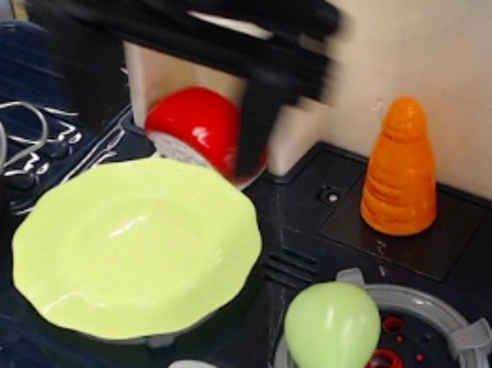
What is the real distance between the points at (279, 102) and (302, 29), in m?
0.026
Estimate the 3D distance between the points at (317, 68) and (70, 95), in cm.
8.5
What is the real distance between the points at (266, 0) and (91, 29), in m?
0.057
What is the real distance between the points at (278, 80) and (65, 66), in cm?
7.3
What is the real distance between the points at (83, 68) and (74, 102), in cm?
1.8
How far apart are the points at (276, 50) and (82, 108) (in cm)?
7.5
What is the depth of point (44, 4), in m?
0.363
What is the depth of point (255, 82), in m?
0.348
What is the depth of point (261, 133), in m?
0.363
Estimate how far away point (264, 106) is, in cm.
35.4
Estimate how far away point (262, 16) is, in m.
0.337
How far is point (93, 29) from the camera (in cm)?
35.6
